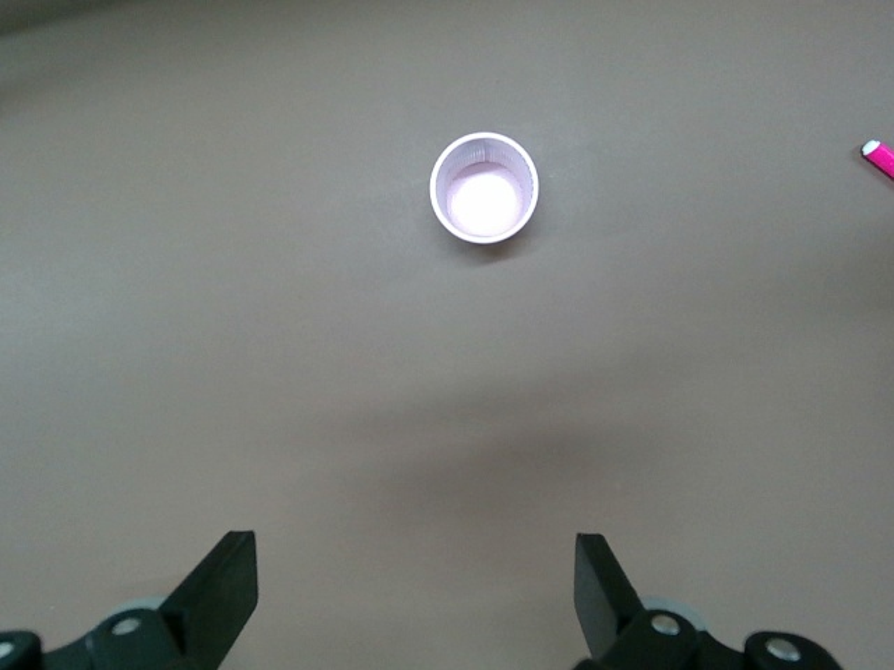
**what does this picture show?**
a view down onto a plain grey surface with a round white cup-like container, the end of a bright pink object with a white tip at the right edge, and two dark gripper fingers at the bottom.

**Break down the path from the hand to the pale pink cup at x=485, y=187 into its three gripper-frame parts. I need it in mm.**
43 mm right; 180 mm up; 387 mm forward

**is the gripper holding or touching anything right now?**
no, its fingers are open with nothing between them.

